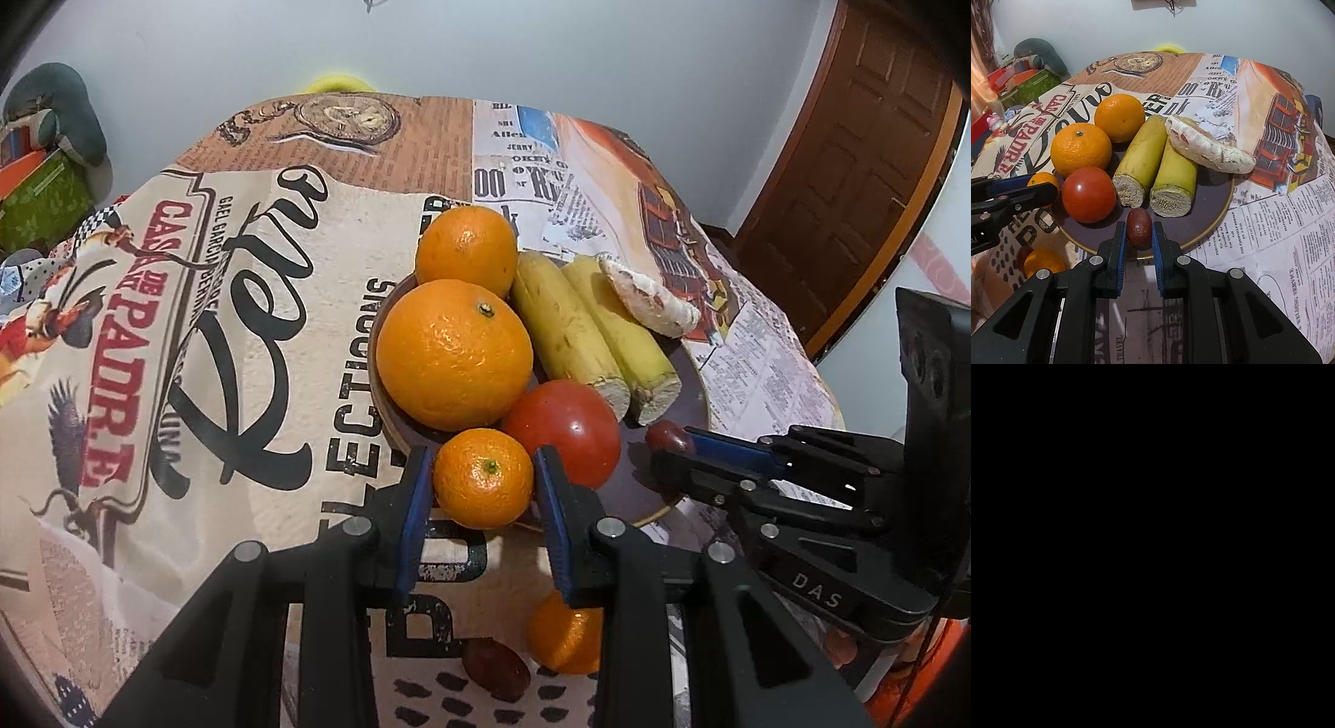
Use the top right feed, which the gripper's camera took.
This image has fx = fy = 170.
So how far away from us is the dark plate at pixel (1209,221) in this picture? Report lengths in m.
0.130 metres
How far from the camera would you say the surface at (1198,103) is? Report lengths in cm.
26.5 centimetres
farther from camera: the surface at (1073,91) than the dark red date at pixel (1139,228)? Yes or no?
Yes
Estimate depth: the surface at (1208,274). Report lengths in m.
0.070 metres
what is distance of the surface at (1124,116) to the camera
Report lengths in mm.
187 millimetres
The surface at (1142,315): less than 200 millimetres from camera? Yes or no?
Yes
